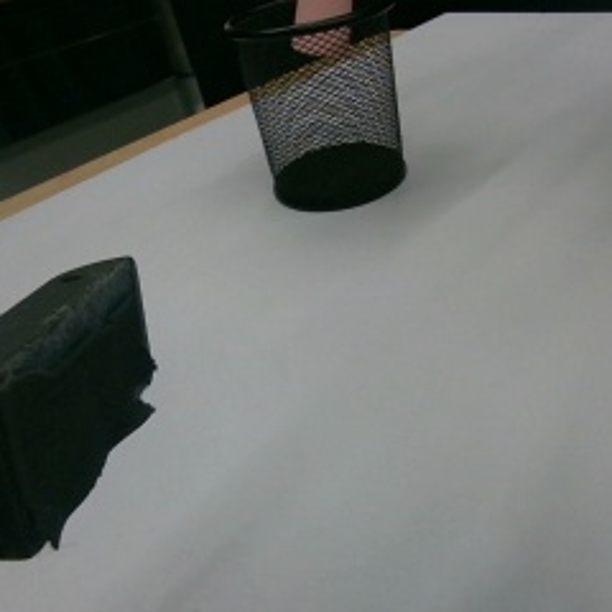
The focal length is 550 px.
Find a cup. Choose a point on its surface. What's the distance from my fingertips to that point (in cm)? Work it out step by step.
Where the fingertips would meet: at (410, 337), depth ≈ 11.2 cm
Cup: at (317, 65), depth ≈ 27.2 cm
Ahead = object depth − fingertip depth = 27.2 − 11.2 = 16.0 cm
Right of the fingertips ≈ -3.0 cm
Down from the fingertips ≈ -12.5 cm
Distance = √(ahead² + right² + down²) = √(16.0² + (-3.0)² + (-12.5)²) = 20.5 cm
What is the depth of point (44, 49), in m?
1.540
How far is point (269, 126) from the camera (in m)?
0.306
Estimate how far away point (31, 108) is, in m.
1.552
